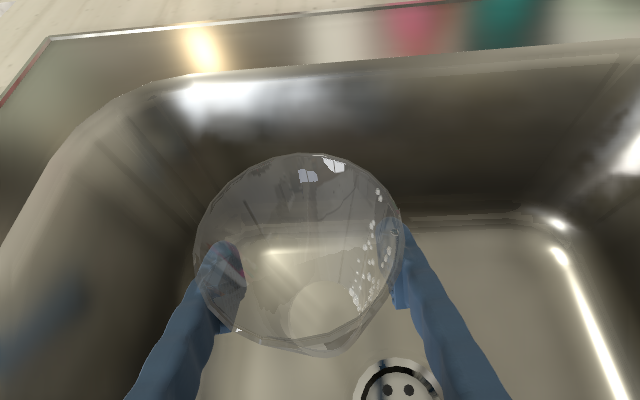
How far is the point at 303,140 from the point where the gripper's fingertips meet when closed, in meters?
0.089

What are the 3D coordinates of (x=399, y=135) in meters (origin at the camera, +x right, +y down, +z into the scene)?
(0.055, -0.044, 0.220)

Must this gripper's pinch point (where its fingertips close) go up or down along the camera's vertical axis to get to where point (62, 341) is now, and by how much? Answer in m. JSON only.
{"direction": "down", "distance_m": 0.037}

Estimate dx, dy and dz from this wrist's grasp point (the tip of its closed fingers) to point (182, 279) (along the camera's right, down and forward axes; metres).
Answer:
(-0.106, 0.034, 0.087)

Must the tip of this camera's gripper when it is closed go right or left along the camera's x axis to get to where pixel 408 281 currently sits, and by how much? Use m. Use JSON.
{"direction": "right", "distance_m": 0.041}

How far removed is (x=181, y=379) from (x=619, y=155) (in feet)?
0.933

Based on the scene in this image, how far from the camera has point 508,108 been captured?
0.659 ft

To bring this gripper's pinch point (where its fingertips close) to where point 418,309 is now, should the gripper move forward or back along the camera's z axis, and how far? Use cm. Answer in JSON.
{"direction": "back", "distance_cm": 5.8}

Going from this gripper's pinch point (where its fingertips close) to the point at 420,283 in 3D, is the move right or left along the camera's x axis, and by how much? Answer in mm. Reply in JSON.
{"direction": "right", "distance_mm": 43}

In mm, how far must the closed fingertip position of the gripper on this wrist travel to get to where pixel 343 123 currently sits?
93

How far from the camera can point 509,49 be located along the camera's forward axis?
17.4 centimetres

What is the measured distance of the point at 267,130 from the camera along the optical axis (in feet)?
0.713

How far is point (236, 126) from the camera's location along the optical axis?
0.215 metres

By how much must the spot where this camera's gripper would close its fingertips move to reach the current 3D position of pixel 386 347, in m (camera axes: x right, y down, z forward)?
(0.059, 0.086, 0.082)

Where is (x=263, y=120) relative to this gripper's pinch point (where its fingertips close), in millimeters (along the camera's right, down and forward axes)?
(-31, -84, 36)

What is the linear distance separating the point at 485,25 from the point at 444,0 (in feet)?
0.109

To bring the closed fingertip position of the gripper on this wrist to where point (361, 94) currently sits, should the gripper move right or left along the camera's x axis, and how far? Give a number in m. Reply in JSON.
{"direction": "right", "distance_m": 0.031}

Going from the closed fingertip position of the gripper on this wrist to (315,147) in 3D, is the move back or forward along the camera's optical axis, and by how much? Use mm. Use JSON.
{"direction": "forward", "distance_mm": 57}

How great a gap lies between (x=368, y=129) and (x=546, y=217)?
0.189 m

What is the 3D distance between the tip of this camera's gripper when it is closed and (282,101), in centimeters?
9.7
